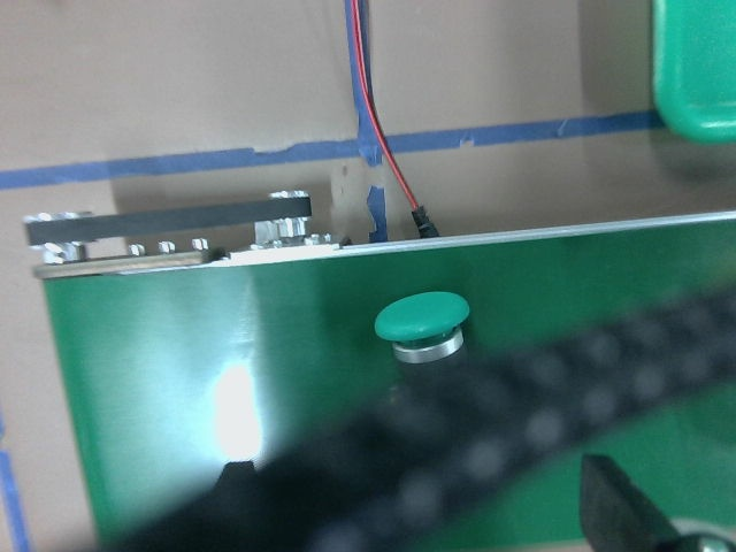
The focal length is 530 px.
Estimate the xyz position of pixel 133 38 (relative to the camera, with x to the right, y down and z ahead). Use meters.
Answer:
(-0.125, -0.127, 0.281)

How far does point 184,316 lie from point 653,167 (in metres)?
0.257

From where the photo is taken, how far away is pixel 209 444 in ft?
0.811

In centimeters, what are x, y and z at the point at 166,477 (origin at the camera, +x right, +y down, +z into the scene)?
(-9.6, 9.4, 25.0)

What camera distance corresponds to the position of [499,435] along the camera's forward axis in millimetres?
151

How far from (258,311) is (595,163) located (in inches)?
7.79

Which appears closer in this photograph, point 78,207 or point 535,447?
point 535,447

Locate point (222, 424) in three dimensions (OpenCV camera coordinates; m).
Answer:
(-0.068, 0.067, 0.245)

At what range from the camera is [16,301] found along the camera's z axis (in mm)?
308

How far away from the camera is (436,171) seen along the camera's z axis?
294 mm

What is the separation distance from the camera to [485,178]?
295mm

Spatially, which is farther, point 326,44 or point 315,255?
point 326,44

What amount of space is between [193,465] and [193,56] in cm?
20.8

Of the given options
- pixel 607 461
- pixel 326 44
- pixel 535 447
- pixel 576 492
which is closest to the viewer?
pixel 607 461

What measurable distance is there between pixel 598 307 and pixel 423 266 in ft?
0.261

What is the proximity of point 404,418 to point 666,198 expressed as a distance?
0.235 metres

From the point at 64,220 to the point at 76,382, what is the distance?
0.241ft

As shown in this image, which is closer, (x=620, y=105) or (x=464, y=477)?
(x=464, y=477)

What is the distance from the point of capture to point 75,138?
29.1cm

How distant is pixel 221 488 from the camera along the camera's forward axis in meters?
0.134

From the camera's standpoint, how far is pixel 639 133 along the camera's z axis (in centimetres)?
29.0

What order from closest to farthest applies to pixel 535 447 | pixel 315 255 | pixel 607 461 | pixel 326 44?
pixel 607 461 → pixel 535 447 → pixel 315 255 → pixel 326 44

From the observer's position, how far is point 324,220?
29.9 cm
